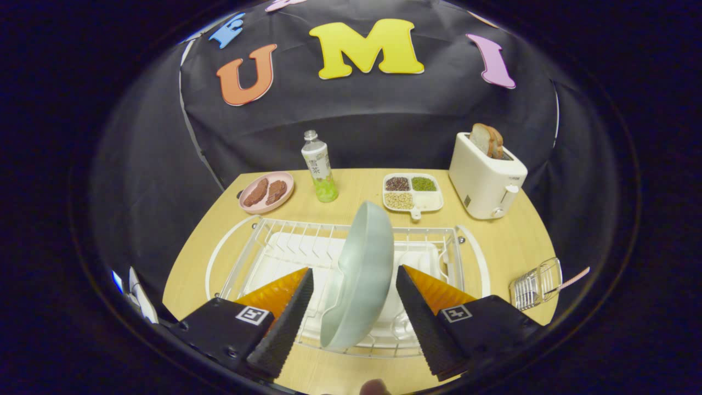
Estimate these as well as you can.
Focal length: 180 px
[request] Which of these two is further from the camera: the surface at (222, 232), the toaster at pixel (486, 178)?
[reply] It would be the surface at (222, 232).
[request] In this image, which is closer: the surface at (407, 275) or the surface at (396, 249)?
[reply] The surface at (407, 275), it seems.
[request] Is the surface at (452, 99) less than 11 inches out from the lens? Write 1 for yes and 0 for no.
[reply] 0
[request] how far away is the toaster at pixel (486, 178) from the surface at (352, 133)
I need it in inches.
[reply] Just about 18.1 inches.
